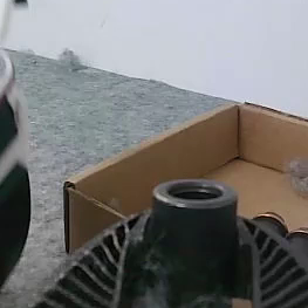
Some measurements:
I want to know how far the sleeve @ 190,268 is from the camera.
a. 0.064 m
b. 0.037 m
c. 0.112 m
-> c
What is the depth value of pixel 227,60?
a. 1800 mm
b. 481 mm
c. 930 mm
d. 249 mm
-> b
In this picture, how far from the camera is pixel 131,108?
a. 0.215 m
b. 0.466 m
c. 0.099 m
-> b
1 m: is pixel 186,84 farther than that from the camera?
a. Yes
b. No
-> b
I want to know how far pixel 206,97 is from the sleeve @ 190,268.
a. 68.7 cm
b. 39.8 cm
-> b
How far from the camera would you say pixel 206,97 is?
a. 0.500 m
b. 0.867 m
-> a
